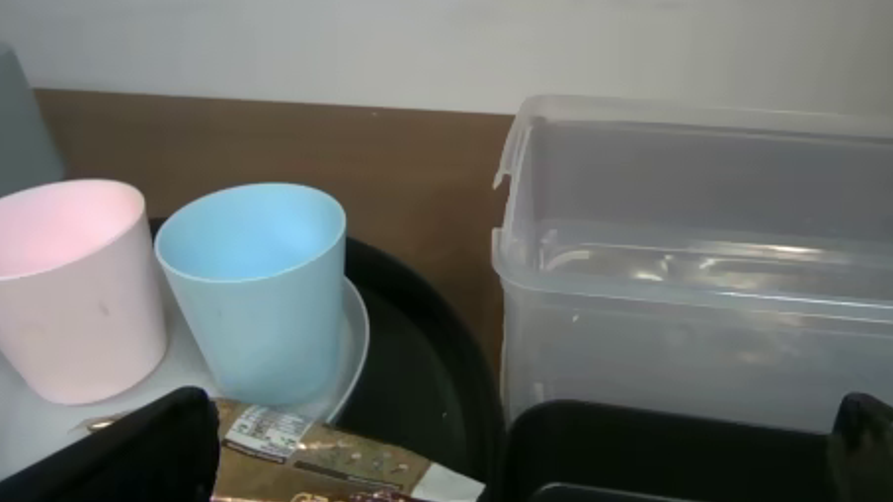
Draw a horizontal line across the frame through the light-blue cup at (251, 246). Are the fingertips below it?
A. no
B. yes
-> B
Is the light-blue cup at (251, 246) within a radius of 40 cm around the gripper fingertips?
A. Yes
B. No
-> A
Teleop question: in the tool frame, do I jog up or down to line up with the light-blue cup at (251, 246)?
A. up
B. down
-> B
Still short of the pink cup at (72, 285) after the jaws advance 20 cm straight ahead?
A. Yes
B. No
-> B
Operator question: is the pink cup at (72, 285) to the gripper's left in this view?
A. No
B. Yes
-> B
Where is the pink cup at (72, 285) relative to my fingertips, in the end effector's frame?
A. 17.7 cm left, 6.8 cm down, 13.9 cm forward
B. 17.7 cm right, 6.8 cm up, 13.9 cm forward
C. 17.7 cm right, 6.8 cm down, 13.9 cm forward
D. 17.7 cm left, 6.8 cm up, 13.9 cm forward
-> A
